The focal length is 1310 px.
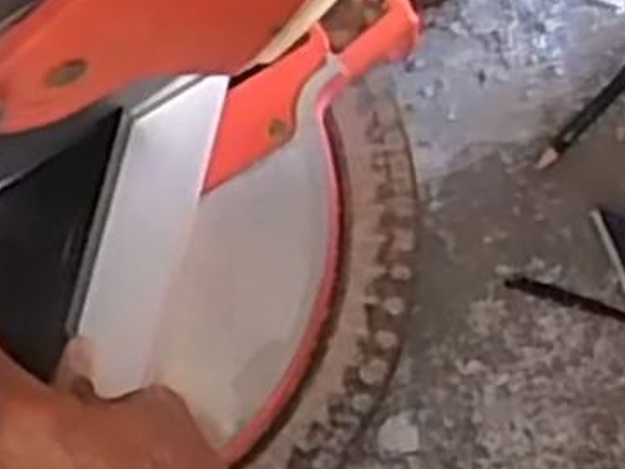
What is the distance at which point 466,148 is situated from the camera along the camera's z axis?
616mm

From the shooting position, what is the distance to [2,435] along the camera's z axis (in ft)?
1.392

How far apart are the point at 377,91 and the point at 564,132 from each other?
0.332 ft

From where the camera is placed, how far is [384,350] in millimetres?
549

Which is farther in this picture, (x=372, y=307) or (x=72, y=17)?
(x=372, y=307)

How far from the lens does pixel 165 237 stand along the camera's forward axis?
21.06 inches

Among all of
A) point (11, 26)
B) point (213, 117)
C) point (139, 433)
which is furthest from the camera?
point (213, 117)

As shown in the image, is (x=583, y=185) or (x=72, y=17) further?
(x=583, y=185)

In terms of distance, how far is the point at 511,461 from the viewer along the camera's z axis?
58.9 centimetres

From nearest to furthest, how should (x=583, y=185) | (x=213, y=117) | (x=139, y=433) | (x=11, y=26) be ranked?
(x=11, y=26) < (x=139, y=433) < (x=213, y=117) < (x=583, y=185)

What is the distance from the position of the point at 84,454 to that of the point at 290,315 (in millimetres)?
136

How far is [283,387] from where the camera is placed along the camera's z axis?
1.798ft

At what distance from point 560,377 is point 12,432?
0.887ft

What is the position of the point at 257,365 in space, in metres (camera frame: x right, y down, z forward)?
(-0.022, 0.053, 0.533)

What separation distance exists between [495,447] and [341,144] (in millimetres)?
155

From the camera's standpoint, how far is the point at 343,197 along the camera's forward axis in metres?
0.558

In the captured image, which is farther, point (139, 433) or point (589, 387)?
point (589, 387)

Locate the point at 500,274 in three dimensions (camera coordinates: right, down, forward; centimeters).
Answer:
(8.7, 1.9, 60.6)

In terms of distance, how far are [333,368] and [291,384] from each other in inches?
0.72

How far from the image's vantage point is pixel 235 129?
543 millimetres

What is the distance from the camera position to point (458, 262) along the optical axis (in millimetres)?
608

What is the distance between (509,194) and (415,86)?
0.068m

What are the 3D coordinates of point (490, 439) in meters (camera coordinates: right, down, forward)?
(0.080, 0.092, 0.592)
